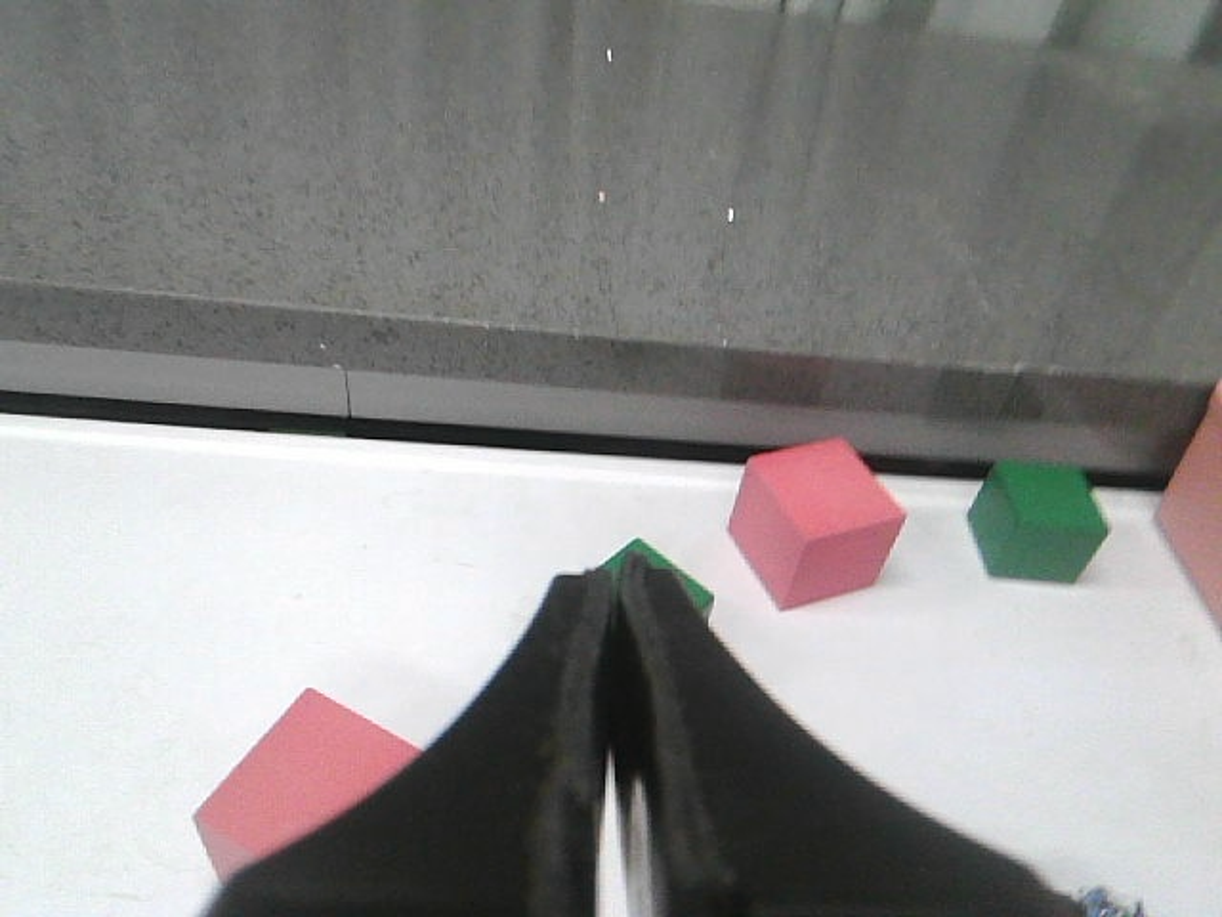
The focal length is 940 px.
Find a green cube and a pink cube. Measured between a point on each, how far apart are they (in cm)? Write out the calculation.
Green cube: at (1037, 524), depth ≈ 49.8 cm
Pink cube: at (816, 524), depth ≈ 46.3 cm
Gap across the image ≈ 12.3 cm
Depth gap = 49.8 − 46.3 = 3.5 cm
Distance = √(gap across the image² + depth gap²) = √(12.3² + 3.5²) = 12.8 cm
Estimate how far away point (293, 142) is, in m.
0.617
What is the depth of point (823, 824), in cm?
6.0
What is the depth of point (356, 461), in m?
0.540
